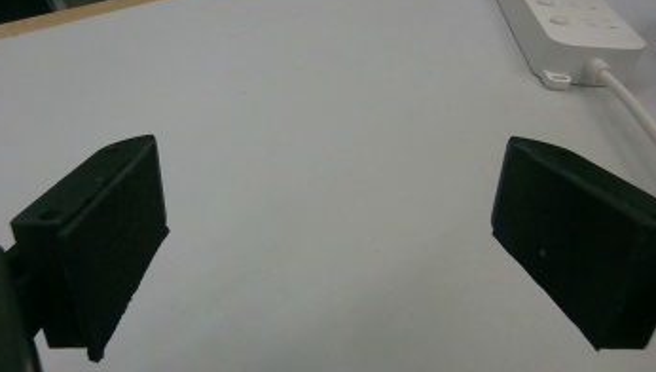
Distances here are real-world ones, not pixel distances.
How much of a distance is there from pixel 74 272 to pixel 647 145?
12.91 inches

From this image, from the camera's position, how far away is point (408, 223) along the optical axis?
0.222m

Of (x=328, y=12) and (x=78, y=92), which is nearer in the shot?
(x=78, y=92)

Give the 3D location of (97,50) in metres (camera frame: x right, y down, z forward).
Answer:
(-0.215, -0.126, 0.365)

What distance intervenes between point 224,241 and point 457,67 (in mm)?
251

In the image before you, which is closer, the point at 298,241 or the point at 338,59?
the point at 298,241

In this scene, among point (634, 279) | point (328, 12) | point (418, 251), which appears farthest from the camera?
point (328, 12)

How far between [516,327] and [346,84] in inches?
8.39

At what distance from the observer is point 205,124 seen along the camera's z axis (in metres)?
0.283

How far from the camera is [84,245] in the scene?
6.6cm

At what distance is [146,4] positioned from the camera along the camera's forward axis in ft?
1.476

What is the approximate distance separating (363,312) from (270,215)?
7.3 centimetres

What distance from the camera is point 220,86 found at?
32.0 centimetres

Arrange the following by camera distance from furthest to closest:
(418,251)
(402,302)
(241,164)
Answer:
(241,164), (418,251), (402,302)

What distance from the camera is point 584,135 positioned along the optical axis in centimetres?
28.3

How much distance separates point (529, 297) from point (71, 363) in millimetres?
197

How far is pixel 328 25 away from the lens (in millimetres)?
410

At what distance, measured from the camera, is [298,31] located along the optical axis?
399 mm

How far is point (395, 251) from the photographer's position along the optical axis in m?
0.207

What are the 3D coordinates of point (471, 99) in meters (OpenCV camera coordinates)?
(0.106, -0.065, 0.313)

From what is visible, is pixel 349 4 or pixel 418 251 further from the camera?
pixel 349 4

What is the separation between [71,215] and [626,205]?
0.093m

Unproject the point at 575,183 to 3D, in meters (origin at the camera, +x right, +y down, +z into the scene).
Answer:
(0.048, -0.001, 0.082)
